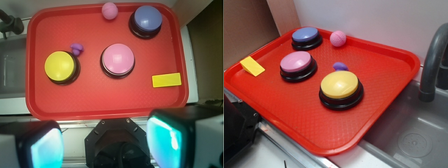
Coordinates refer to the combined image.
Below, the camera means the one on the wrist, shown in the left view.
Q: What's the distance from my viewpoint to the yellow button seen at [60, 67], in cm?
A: 26.2 cm from the camera.
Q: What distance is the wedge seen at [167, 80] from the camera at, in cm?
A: The depth is 28.4 cm.
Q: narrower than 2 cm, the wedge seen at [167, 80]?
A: No.
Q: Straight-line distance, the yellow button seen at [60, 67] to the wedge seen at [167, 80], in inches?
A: About 10.2 in apart.
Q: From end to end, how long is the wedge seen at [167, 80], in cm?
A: Estimated 6.7 cm.
